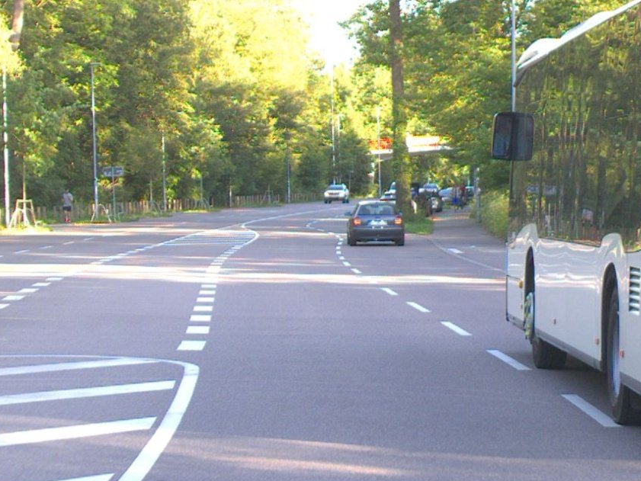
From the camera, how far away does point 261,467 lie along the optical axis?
14535 mm

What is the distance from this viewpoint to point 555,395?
789 inches

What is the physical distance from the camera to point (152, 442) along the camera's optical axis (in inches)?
626

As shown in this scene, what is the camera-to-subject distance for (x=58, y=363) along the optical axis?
2276 centimetres

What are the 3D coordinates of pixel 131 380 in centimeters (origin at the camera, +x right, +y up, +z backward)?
(-151, -111, -2088)

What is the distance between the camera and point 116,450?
15.3m

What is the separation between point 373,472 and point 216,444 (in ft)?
5.90

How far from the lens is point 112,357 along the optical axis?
2375cm

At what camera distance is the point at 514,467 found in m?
14.7

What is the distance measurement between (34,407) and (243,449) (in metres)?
3.29

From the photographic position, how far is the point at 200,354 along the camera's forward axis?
24.1 meters

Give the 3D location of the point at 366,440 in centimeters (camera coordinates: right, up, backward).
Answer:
(29, -123, -1616)

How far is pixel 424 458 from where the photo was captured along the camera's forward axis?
15125 mm

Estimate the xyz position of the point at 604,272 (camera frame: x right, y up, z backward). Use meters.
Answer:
(2.09, -0.23, -19.23)
